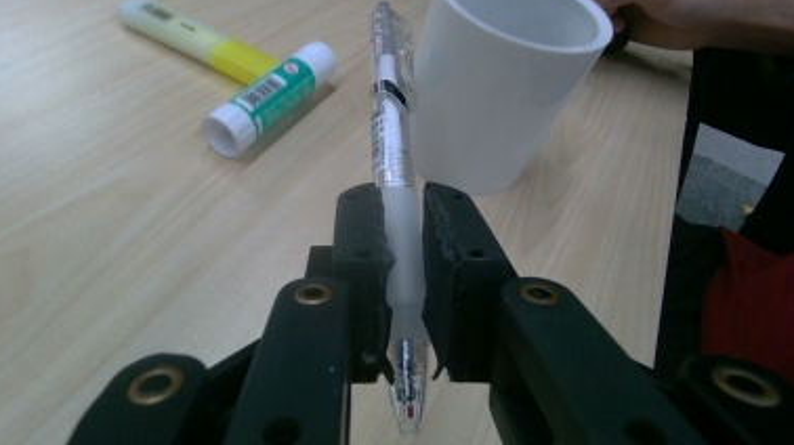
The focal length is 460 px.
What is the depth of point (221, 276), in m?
0.201
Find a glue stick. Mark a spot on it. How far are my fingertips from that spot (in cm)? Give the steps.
Where the fingertips would meet: pixel (396, 223), depth ≈ 11.4 cm
Glue stick: pixel (240, 120), depth ≈ 23.1 cm
Forward = object depth - fingertip depth = 23.1 - 11.4 = 11.7 cm
Right of the fingertips ≈ -6.9 cm
Down from the fingertips ≈ -4.4 cm
Distance = √(forward² + right² + down²) = √(11.7² + (-6.9)² + (-4.4)²) = 14.3 cm
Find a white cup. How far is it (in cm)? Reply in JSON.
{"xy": [503, 103], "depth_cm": 21.2}
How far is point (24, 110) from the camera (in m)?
0.240
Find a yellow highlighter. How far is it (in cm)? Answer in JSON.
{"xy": [225, 53], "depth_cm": 27.9}
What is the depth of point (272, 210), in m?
0.228
